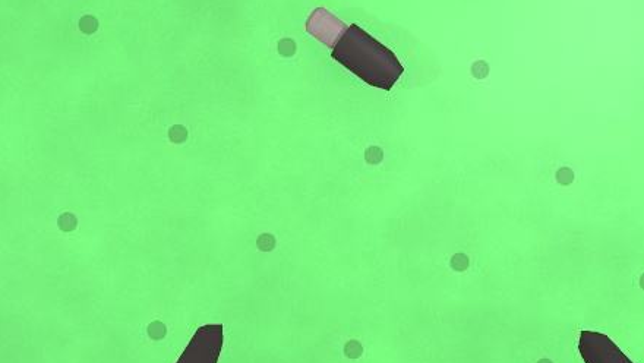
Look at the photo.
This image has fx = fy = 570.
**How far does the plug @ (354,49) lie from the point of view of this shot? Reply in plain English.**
That's 19.8 cm.

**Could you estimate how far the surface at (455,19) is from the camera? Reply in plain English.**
21.2 cm from the camera.

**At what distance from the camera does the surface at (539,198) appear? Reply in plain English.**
21.1 cm, roughly.

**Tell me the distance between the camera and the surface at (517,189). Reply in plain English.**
The surface at (517,189) sits about 21.1 cm away.

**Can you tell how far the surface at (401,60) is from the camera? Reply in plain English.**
Somewhere near 21.2 cm.

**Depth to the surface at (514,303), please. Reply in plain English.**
It's 21.0 cm away.

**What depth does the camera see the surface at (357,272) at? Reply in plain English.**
Approximately 21.1 cm.

